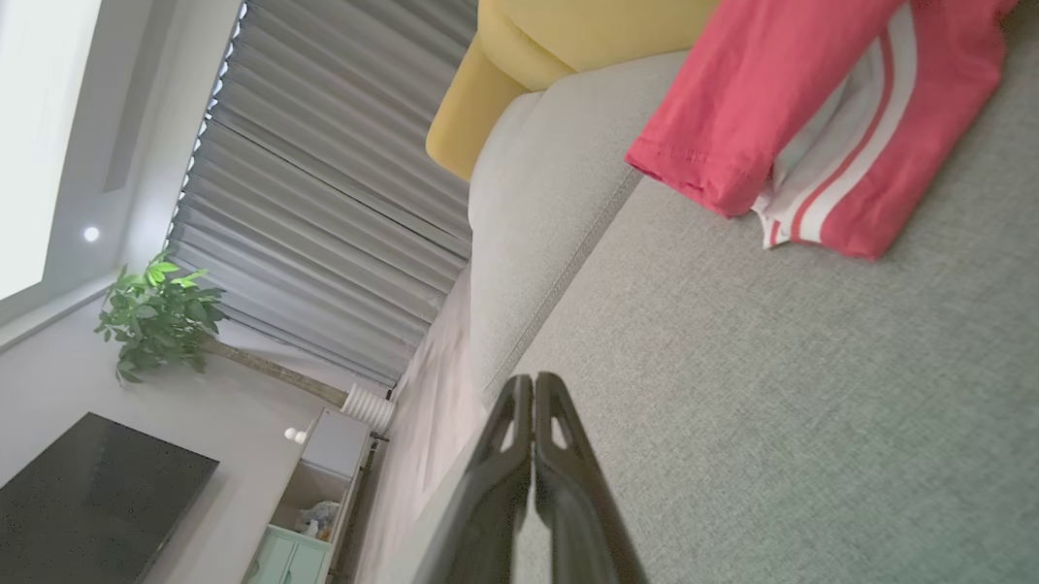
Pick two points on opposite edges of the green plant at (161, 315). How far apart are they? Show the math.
Real span ≈ 74.7 cm
Edges: (135, 383), (179, 270)
Span in pixels = √((179 - 135)² + (383 - 270)²) = 121 px
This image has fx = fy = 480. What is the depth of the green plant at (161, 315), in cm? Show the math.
Depth = focal length · real span / span in pixels = 480 · 74.7 / 121 = 296.3 cm
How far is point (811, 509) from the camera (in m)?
0.15
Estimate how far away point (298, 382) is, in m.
3.35
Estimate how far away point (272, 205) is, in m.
3.42
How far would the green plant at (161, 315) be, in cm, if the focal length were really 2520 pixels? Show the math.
Depth = focal length · real span / span in pixels = 2520 · 74.7 / 121 = 1555.7 cm
